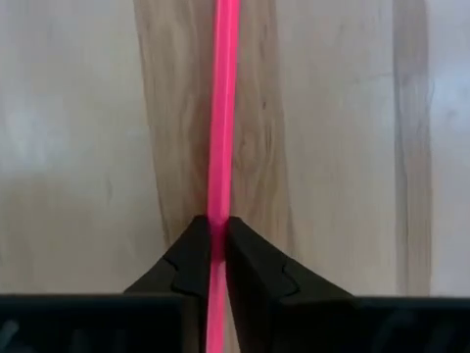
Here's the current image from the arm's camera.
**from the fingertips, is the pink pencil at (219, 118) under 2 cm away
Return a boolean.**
False

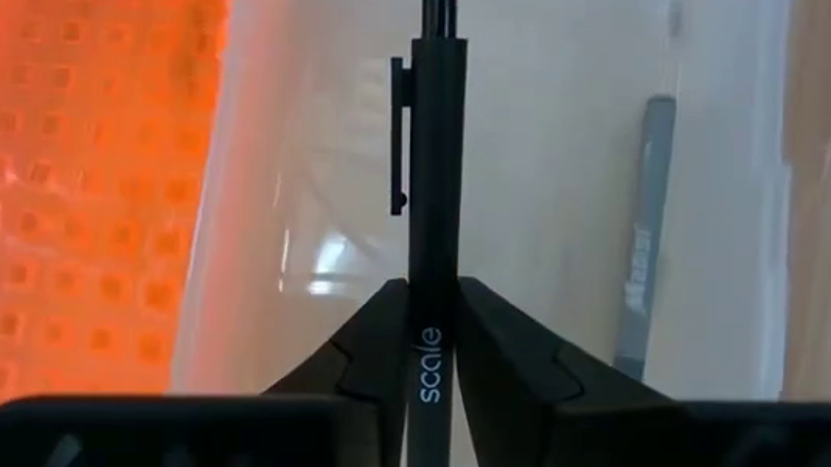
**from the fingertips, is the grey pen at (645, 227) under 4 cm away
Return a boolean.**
False

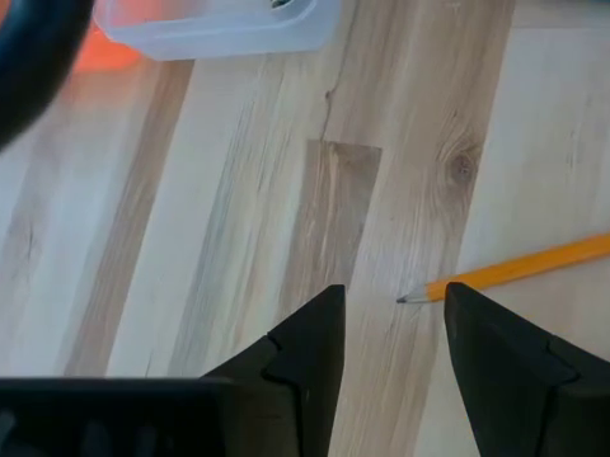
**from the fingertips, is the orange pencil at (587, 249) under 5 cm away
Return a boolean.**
False

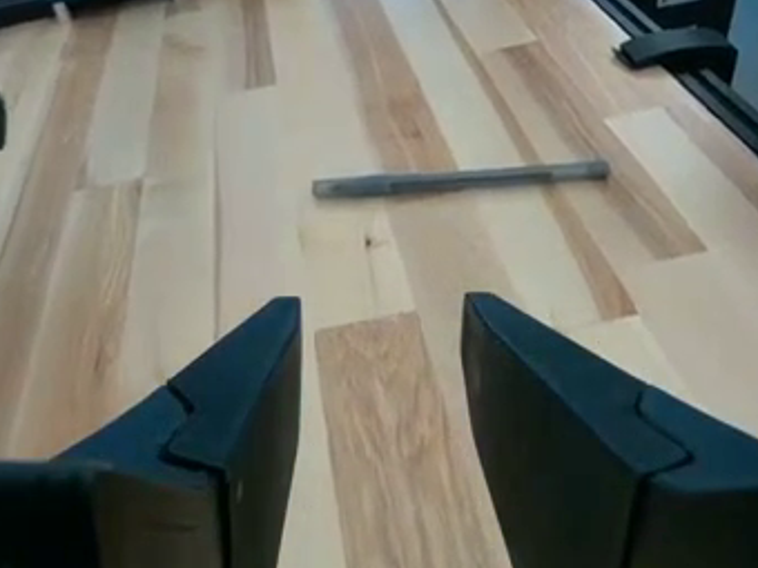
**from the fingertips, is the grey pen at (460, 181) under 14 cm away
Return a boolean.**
False

